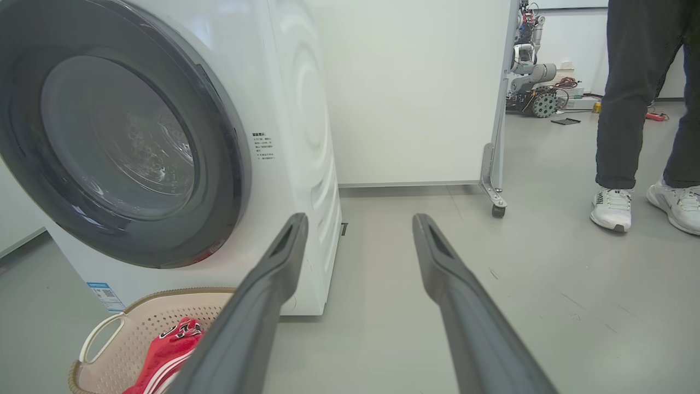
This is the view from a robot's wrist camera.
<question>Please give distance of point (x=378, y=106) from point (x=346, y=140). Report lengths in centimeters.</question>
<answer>18.1 cm</answer>
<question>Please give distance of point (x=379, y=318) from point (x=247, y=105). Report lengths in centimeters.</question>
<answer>54.6 cm</answer>
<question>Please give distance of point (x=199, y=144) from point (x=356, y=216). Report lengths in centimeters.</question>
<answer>72.4 cm</answer>
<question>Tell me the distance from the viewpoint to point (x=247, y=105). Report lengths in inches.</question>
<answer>15.9 in</answer>
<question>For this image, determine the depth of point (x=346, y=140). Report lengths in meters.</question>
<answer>1.075 m</answer>
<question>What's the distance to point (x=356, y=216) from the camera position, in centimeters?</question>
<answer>106.7 cm</answer>
